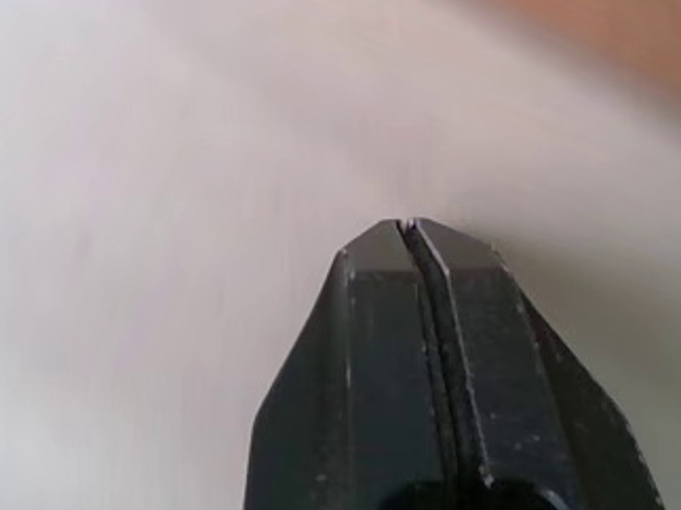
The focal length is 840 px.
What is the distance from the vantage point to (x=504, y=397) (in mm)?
66

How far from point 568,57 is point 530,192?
19mm

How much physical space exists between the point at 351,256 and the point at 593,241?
3.7 cm

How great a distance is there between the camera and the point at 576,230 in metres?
0.103

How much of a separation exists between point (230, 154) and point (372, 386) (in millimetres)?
59

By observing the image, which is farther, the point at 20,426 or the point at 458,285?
the point at 20,426

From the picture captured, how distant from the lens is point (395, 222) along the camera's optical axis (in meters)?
0.098

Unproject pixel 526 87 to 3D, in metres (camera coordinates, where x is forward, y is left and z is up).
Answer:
(0.109, -0.025, 0.022)

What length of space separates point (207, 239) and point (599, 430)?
61 mm

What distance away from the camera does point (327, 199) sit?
11.1cm

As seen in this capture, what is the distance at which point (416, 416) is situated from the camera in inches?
2.50

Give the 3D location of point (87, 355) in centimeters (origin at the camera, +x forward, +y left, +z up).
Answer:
(10.8, 3.3, -1.3)

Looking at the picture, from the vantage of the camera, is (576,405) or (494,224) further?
(494,224)

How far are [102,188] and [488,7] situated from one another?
0.060 m

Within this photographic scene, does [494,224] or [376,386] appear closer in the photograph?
[376,386]

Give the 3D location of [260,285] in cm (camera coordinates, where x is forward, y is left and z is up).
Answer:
(10.9, 1.0, -0.4)

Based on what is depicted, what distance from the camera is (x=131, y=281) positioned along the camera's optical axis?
11.2 cm

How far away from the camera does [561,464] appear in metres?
0.063

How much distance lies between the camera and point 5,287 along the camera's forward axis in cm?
11.5

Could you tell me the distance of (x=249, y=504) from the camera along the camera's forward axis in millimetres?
62

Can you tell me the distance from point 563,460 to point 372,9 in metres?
0.077
